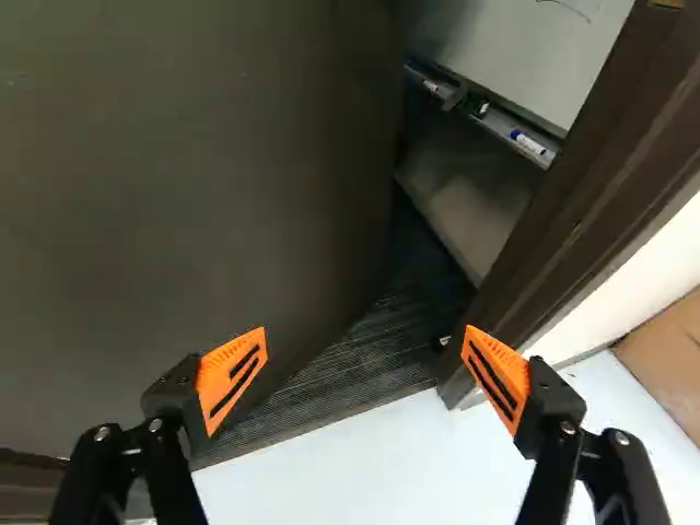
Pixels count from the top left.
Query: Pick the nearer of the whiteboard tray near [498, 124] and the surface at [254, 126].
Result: The surface at [254, 126].
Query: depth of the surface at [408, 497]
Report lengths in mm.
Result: 767 mm.
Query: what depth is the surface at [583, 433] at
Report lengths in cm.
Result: 10.2 cm.
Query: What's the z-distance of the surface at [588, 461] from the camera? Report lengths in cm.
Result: 10.0 cm.
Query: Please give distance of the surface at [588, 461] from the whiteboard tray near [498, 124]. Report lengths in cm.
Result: 88.8 cm.
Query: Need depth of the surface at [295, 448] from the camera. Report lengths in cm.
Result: 83.1 cm.
